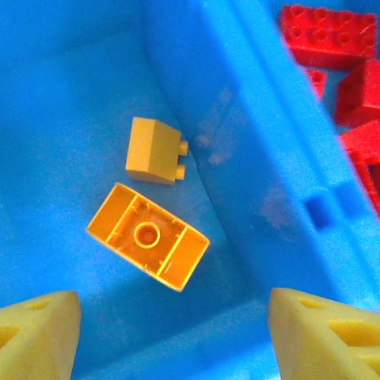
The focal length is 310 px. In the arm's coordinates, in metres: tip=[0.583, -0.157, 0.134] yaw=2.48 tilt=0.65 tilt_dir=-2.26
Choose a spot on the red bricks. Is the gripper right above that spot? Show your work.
Red bricks: at (374, 83)
Where the gripper would land: (170, 286)
Offset right in the image: about 0.124 m
Offset up in the image: about 0.116 m
Image right, in the arm's axes = (cos(yaw), sin(yaw)) = (cos(2.48), sin(2.48)) = (-0.789, 0.614)
Image up, in the arm's axes = (-sin(yaw), cos(yaw)) = (-0.614, -0.789)
Move = offset right * image right + offset up * image up = 0.124 * (-0.789, 0.614) + 0.116 * (-0.614, -0.789) = (-0.169, -0.015) m
Target = tip + move = (0.583, -0.157) + (-0.169, -0.015) = (0.414, -0.172) m
Length of the move = sqrt((-0.169)^2 + (-0.015)^2) = 0.170 m
Lined up (within 0.02 m)? 0.170 >= 0.02, so no
